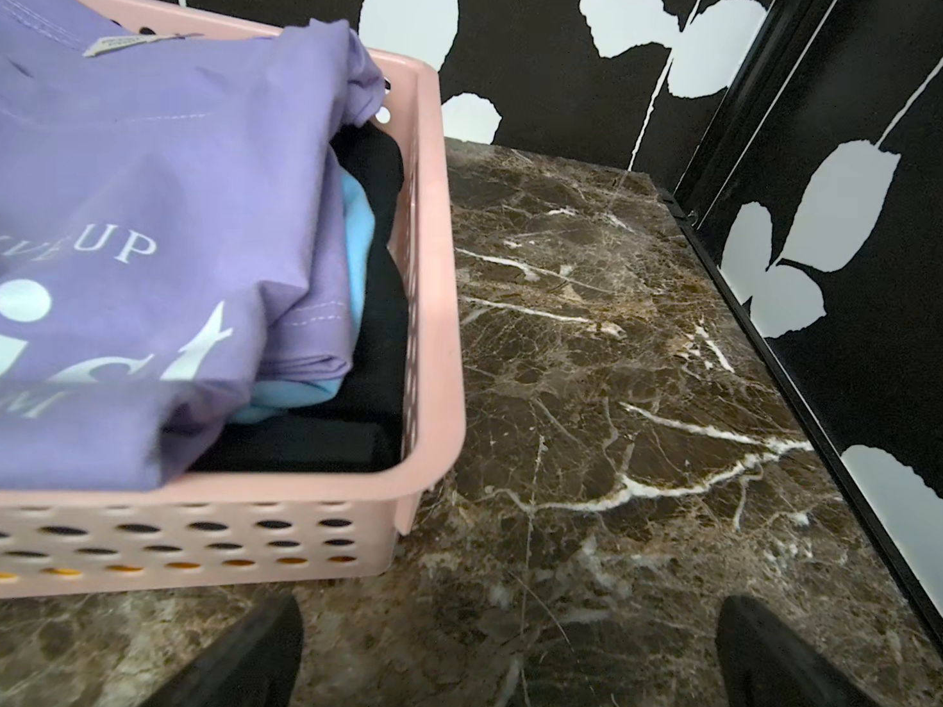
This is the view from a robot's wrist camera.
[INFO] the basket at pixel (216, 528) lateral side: left
